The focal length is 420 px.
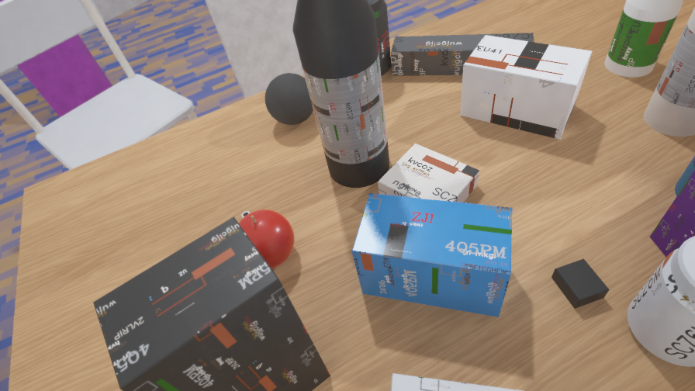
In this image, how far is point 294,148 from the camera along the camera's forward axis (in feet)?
1.829

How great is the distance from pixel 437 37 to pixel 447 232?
1.233 feet

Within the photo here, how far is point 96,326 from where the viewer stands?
1.385 ft

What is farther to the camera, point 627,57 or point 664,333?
point 627,57

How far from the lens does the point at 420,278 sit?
35.2cm

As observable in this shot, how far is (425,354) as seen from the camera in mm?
356

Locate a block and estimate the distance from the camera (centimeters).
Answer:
[579,283], 36.1 centimeters

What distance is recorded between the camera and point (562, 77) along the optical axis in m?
0.451

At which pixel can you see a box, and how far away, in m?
(523, 84), 0.472 m

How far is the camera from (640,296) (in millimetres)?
327

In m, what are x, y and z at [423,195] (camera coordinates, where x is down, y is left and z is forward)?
(0.000, -0.080, 0.439)

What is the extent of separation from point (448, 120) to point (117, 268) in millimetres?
438

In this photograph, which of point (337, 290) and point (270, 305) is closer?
point (270, 305)

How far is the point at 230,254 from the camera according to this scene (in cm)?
25.0

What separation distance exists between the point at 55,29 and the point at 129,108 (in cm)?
32.6

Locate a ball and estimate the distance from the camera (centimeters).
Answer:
(288,99), 53.9 centimeters

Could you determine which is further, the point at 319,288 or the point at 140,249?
the point at 140,249

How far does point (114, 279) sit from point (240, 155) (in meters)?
0.213

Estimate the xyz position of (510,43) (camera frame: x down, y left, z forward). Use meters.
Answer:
(-0.184, -0.199, 0.508)

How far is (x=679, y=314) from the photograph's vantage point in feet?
0.933
